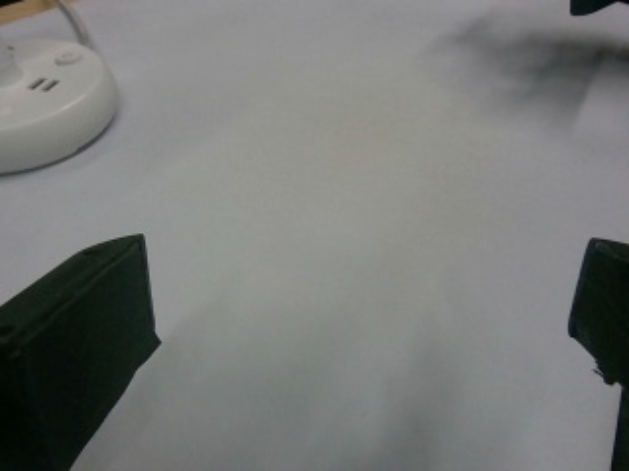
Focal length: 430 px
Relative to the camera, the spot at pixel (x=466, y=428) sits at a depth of 16 cm.
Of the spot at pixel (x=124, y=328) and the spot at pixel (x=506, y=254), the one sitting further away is the spot at pixel (x=506, y=254).
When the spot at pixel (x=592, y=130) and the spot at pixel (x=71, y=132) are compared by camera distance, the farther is the spot at pixel (x=592, y=130).
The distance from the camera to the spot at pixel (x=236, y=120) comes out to 29 cm.
